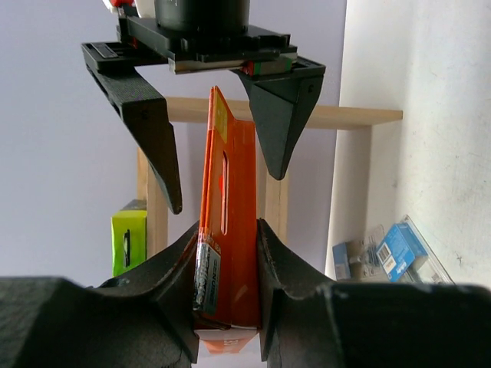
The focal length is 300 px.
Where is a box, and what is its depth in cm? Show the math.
Position in the image: (128, 221)
Edge pixels: (112, 238), (146, 238)
Apparent size = 146 - 112 = 34 px
Actual size ≈ 5.1 cm
Distance from the camera = focal length * actual size / apparent size = 300 * 5.1 / 34 = 45.0 cm
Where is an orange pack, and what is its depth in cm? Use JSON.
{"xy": [225, 302], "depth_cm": 10.1}
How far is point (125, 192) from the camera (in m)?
0.726
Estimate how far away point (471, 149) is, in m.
0.383
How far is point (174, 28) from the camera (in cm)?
16.7
